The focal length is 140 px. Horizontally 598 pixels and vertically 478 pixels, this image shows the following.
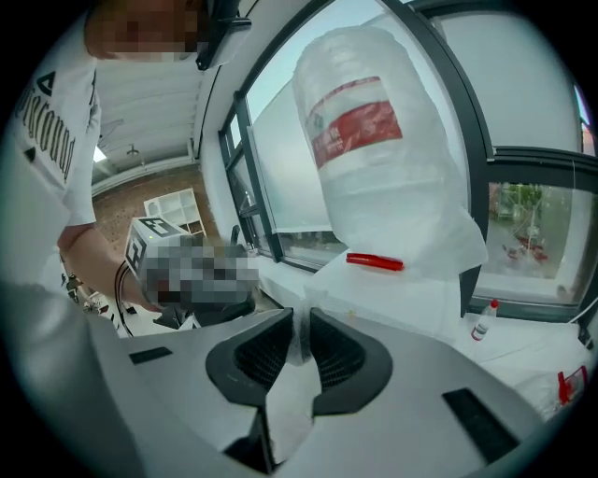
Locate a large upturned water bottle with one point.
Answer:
[374,149]

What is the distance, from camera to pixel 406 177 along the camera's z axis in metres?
0.139

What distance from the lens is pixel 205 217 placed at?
2.745m

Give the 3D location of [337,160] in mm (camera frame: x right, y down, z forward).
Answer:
(55, -120, 190)

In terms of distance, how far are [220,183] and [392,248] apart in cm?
254.5

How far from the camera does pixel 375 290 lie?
22.0 cm

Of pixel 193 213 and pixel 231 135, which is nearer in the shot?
pixel 231 135

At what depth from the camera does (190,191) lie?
2396mm

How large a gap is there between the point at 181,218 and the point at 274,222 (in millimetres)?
2204

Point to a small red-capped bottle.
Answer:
[481, 322]

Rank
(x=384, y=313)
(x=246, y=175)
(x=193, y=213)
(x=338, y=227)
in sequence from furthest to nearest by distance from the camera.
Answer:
(x=193, y=213) → (x=246, y=175) → (x=338, y=227) → (x=384, y=313)

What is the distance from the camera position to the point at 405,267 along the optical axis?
18.9 cm

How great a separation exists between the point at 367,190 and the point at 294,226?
1199 mm

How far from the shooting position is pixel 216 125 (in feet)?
5.600

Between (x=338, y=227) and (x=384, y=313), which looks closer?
(x=384, y=313)

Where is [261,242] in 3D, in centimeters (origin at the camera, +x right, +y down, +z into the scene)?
(-63.1, 2.6, 219.8)

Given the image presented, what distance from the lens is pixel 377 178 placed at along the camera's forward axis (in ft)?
0.528

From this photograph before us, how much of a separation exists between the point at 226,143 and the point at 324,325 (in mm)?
2825

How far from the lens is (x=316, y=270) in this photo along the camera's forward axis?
4.051 ft
